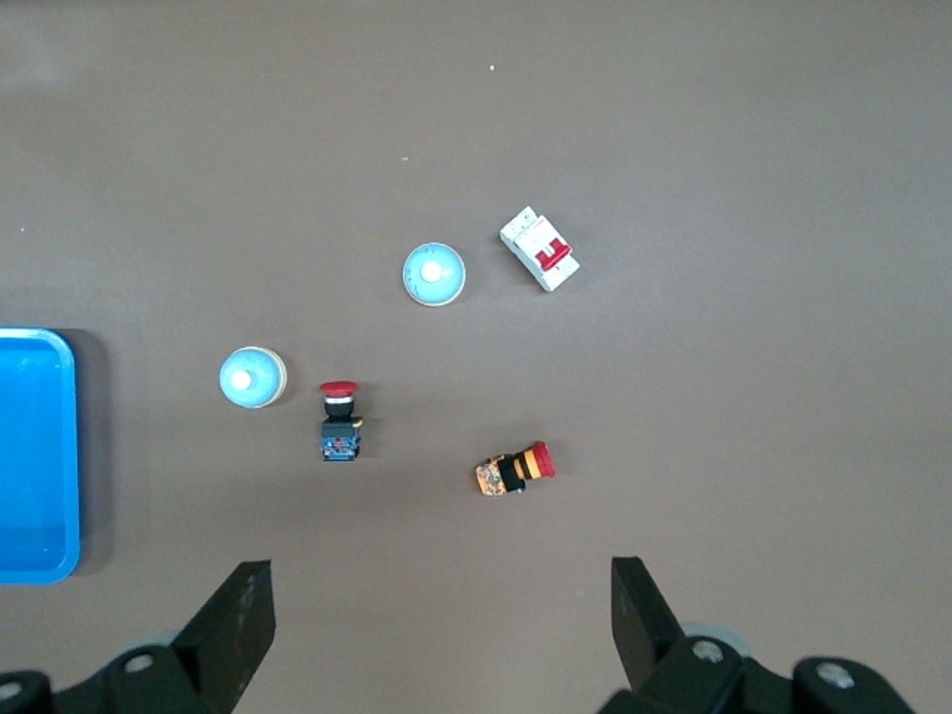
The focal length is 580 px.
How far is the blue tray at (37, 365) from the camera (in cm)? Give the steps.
True size ≈ 26.0 cm
Edge pixels: (40, 329), (40, 583)
Size in pixels = 583 − 329 = 254 px
Depth = focal length × true size / size in pixels = 580 × 26.0 / 254 = 59.4 cm
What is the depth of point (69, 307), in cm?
60.0
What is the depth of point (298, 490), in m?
0.612
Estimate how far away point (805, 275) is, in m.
0.599
